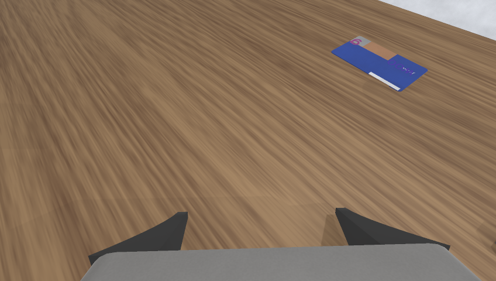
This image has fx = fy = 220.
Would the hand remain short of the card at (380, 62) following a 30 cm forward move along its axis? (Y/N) N
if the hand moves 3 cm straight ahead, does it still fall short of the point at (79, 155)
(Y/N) Y
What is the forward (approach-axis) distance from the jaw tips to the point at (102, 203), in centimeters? about 1.6 cm
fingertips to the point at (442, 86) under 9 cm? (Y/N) N
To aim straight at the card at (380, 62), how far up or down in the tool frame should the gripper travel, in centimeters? up by 9.1 cm
